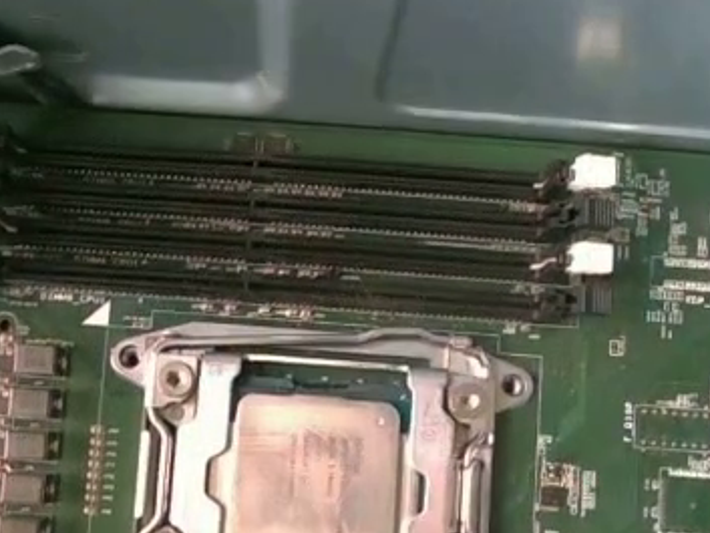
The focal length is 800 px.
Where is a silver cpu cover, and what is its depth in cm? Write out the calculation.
Location: (328, 511)
Edges: (139, 481), (490, 499)
Size in pixels = √((490 - 139)² + (499 - 481)²) = 351 px
Physical size ≈ 8.3 cm
Depth = focal length × physical size / size in pixels = 800 × 8.3 / 351 = 18.9 cm
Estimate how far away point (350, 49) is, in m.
0.17
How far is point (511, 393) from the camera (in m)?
0.20
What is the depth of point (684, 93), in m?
0.18
